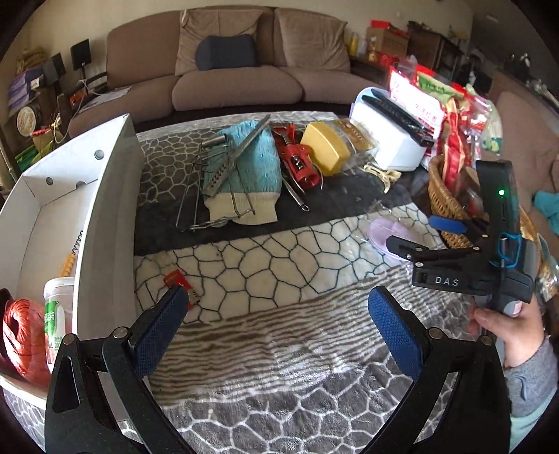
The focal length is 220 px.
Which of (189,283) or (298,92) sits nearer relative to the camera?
(189,283)

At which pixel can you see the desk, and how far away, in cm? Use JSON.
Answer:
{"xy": [280, 250], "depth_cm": 25.5}

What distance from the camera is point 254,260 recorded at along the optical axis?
243mm

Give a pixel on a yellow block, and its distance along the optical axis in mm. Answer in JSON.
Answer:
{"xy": [325, 146], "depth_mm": 329}

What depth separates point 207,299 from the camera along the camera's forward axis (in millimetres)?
207

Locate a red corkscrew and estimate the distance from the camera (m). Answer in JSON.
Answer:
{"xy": [296, 157], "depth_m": 0.340}

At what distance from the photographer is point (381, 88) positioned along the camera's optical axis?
41.22 inches

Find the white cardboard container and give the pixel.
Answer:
(86,209)

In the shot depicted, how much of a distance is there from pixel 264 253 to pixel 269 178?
0.112 meters

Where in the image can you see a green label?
(58, 315)

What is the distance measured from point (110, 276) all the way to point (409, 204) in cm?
43.3

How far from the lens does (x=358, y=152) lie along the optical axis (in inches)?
13.21

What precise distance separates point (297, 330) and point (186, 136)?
44.2cm

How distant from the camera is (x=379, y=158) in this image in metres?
0.385

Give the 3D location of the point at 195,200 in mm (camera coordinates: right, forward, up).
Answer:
(-120, 297, 36)

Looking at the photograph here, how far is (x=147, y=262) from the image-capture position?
225 mm

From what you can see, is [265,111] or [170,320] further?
[265,111]

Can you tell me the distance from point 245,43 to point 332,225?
1.287m

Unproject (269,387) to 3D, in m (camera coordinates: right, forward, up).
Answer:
(-0.007, 0.155, -0.147)

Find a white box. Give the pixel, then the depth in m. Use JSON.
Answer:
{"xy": [387, 139], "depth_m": 0.352}

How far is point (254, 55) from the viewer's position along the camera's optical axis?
3.227ft

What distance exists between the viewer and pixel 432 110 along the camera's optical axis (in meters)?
0.302

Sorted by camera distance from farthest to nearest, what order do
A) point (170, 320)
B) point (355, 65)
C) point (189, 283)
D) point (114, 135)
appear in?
point (355, 65), point (114, 135), point (189, 283), point (170, 320)
